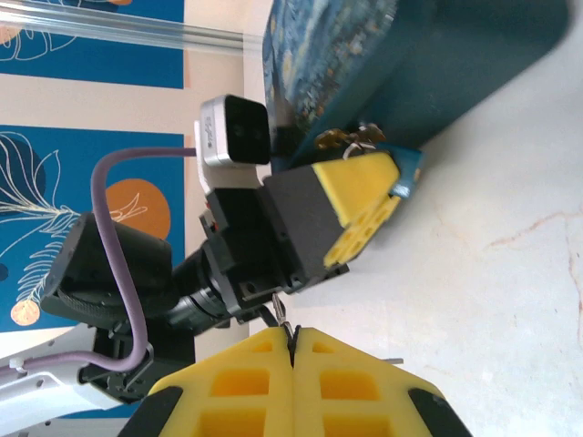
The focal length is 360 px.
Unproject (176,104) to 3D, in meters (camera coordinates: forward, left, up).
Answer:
(0.824, 0.262, 0.264)

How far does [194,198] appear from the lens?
0.814m

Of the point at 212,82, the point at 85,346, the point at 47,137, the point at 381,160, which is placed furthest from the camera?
the point at 212,82

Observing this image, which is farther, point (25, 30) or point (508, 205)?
point (25, 30)

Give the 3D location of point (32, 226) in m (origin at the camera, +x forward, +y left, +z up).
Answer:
(0.717, 0.521, -0.016)

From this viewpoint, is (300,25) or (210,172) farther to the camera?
(210,172)

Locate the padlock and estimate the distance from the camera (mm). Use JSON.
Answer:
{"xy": [346, 137], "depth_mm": 184}

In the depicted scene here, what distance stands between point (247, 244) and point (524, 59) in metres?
0.149

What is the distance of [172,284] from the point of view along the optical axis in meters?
0.242

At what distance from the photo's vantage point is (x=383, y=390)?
6.3cm

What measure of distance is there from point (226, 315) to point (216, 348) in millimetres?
613

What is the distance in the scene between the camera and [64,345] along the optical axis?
288 mm

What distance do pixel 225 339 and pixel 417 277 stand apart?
0.671 metres

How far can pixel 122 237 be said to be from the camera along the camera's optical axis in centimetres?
22.6

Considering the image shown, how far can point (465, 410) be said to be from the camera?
0.598 ft

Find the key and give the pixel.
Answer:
(279, 307)

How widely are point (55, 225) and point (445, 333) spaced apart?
780mm

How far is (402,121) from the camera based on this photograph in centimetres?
17.9

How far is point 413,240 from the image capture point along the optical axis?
22.4cm
